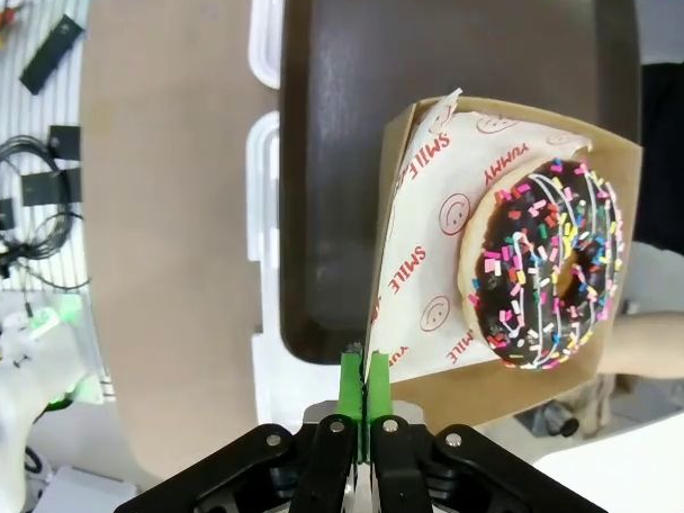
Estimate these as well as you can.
Measured from the camera, the closer of the point at [548, 408] and the point at [606, 488] is the point at [606, 488].
From the lens, the point at [46, 476] is about 64.3 inches away.
From where the picture was taken, the point at [190, 125] is about 18.4 inches away.
The point at [19, 228] sits 24.0 inches from the camera.
In this image, the depth of the point at [60, 42] is roughly 20.8 inches.
Going straight from the point at [606, 488] to the point at [19, 228] covers 55.2 inches.
